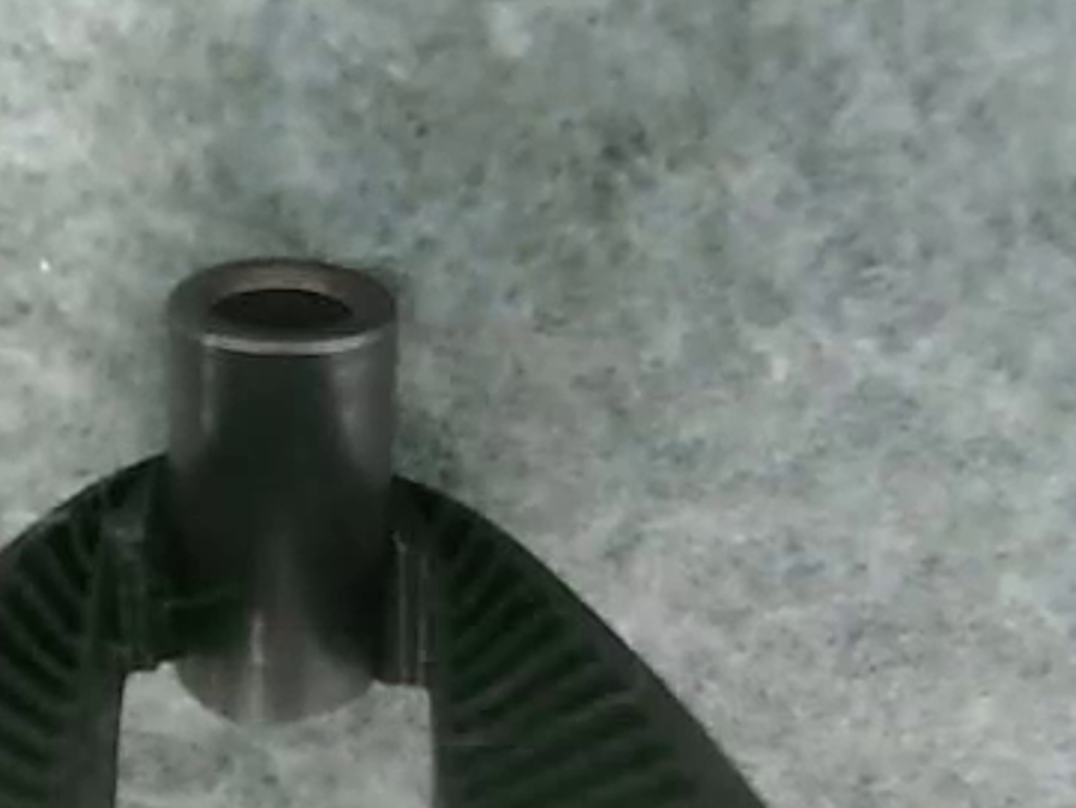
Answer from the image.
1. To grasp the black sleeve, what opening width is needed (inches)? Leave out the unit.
0.7
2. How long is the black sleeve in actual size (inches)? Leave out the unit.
1.5
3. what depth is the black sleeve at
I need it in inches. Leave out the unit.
4.0
